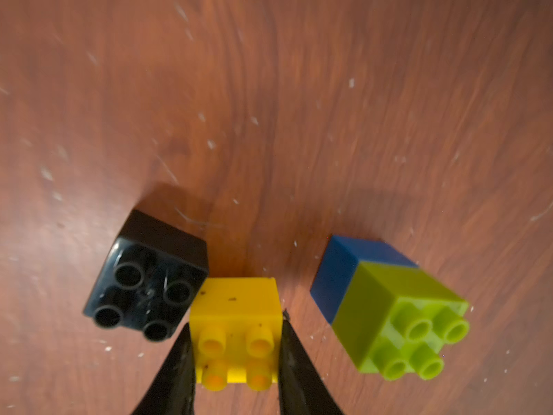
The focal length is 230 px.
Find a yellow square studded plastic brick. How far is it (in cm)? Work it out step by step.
Pixel: (235, 305)
Endpoints: (190, 334), (281, 334)
Span in the image = 281 − 190 = 91 px
Real span ≈ 3.1 cm
Distance = focal length × real span ÷ span in the image = 230 × 3.1 ÷ 91 = 7.8 cm
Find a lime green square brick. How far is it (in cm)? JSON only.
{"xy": [400, 312], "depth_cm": 7.6}
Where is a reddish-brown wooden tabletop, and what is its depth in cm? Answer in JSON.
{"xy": [243, 107], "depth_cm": 8.1}
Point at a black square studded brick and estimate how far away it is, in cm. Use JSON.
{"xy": [149, 277], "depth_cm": 7.4}
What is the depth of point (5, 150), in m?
0.07
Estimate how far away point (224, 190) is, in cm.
8.9
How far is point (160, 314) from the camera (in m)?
0.08
